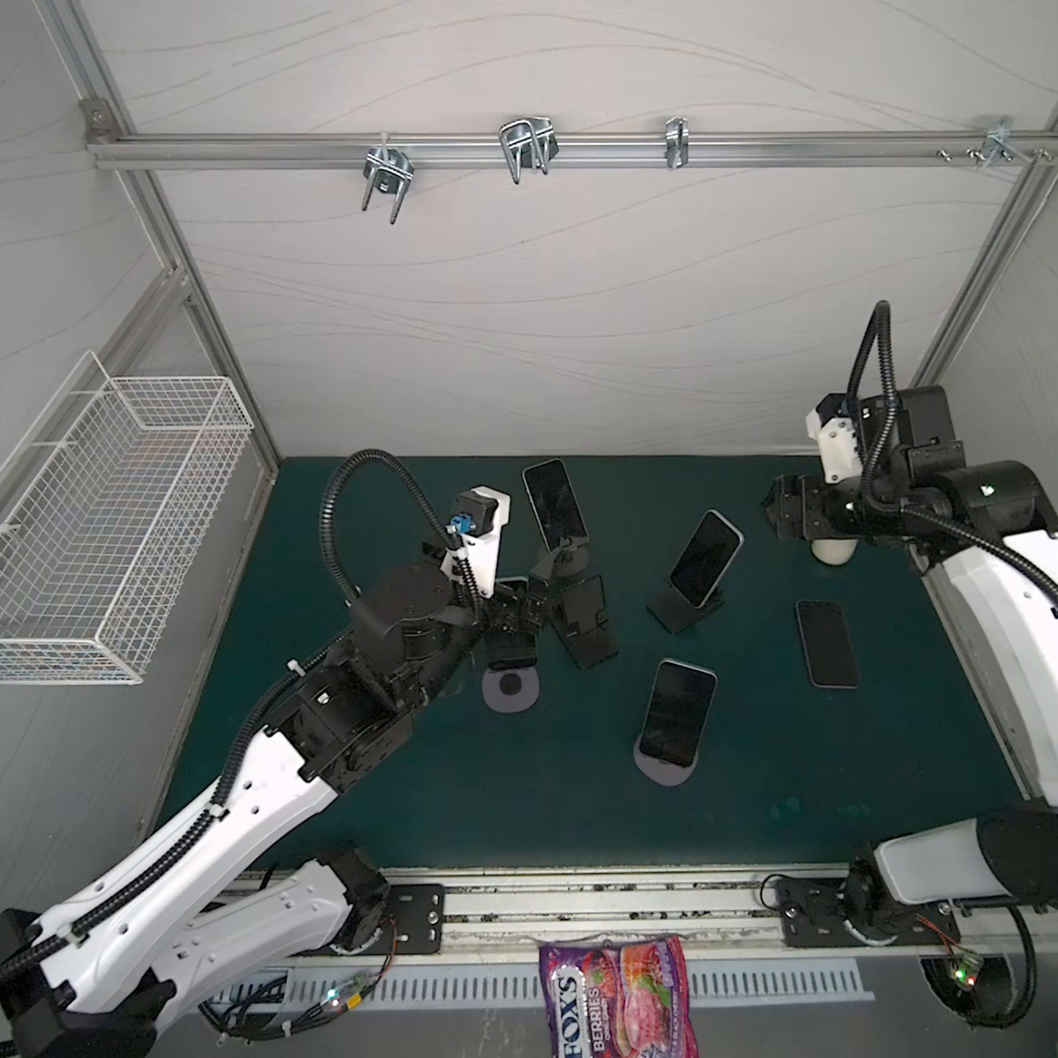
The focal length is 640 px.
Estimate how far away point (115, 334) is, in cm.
82.7
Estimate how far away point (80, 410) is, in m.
0.731
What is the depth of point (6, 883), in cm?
65.0
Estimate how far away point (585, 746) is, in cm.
90.3
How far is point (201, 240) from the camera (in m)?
0.935
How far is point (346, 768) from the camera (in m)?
0.469
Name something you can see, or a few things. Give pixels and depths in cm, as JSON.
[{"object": "black round stand back", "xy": [567, 565], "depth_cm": 109.2}, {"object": "grey round stand front", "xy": [671, 774], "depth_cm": 85.4}, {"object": "white wire basket", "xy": [70, 558], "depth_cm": 69.6}, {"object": "pink Fox's candy bag", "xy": [636, 1000], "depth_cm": 67.8}, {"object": "aluminium base rail", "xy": [714, 919], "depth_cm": 76.9}]
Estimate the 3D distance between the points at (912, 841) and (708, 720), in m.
0.236
